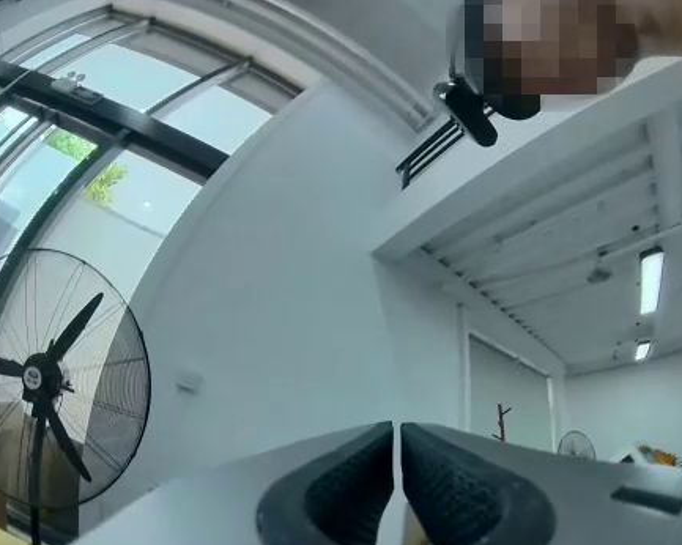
The distance between the lens and pixel [301, 320] is 1.57 meters.
The distance between the lens and pixel [304, 292] is 1.67 meters.
Along the camera's viewing axis, pixel [358, 106] is 3.26 meters out.
From the viewpoint of this photo, pixel [586, 366] is 3.25 meters away.
Looking through the camera, pixel [487, 304] is about 2.71 meters away.
Comparing pixel [421, 107] with pixel [575, 303], the object at greater depth is pixel [421, 107].
The real-world distance between pixel [421, 107] and pixel [586, 366] is approximately 6.37 meters.
